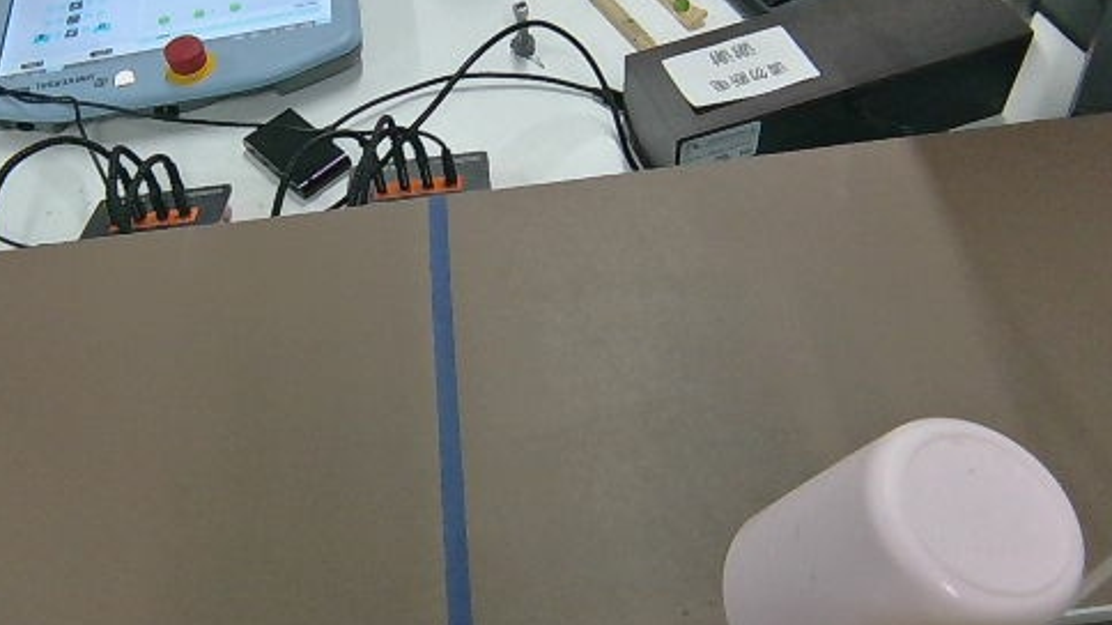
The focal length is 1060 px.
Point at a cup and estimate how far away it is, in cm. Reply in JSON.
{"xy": [927, 552], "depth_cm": 26.4}
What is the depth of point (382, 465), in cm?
47.6
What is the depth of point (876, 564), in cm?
26.9
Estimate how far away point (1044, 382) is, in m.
0.455
